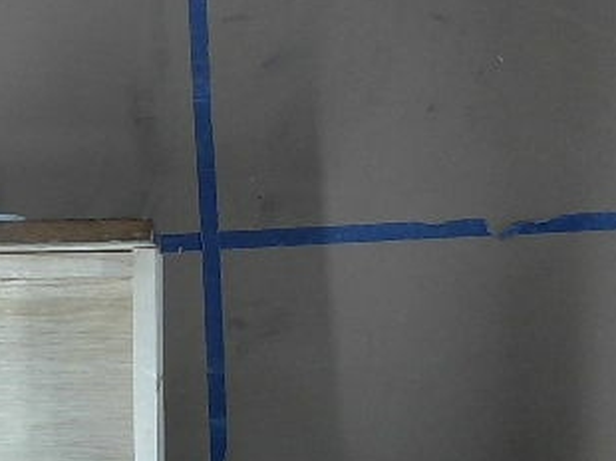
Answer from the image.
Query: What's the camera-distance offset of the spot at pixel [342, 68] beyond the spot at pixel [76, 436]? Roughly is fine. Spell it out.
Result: twelve centimetres
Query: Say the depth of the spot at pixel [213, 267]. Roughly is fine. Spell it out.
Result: fifty-one centimetres
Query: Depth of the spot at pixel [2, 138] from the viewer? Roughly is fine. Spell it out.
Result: forty-nine centimetres
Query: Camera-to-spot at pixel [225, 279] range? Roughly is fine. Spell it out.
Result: fifty-one centimetres
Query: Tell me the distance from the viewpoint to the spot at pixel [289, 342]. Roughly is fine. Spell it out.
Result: fifty-two centimetres
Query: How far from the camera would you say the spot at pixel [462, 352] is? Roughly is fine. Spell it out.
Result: fifty-three centimetres
